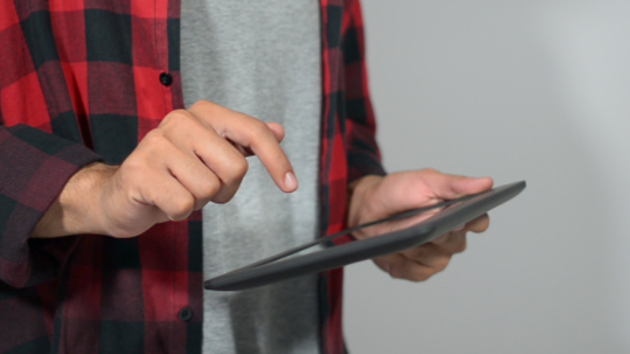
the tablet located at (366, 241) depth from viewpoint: 55.9 centimetres
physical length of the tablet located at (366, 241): 23.5 centimetres
